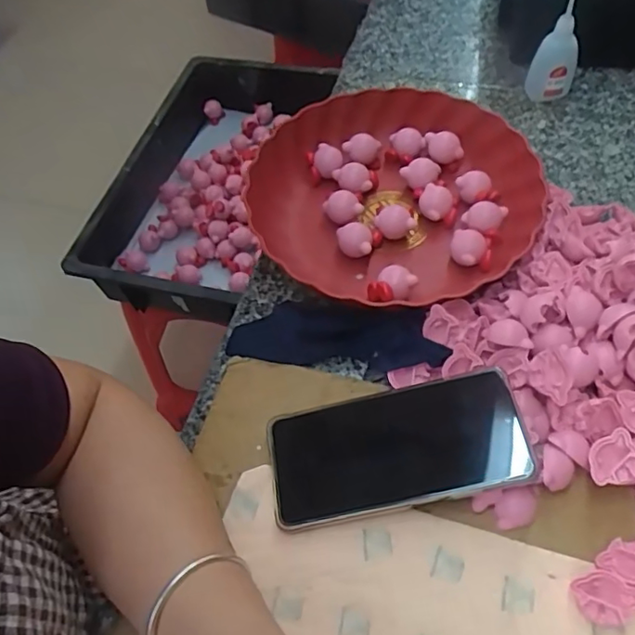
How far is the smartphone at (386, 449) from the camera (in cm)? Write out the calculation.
Opposite edges: (273, 478), (523, 423)
True size parallel to the image plane: about 16.6 cm
Size in pixels = sqrt((523 - 273)^2 + (478 - 423)^2) = 256 px
Focal length: about 570 px
Distance from the camera = focal length * true size / size in pixels = 570 * 16.6 / 256 = 37.0 cm
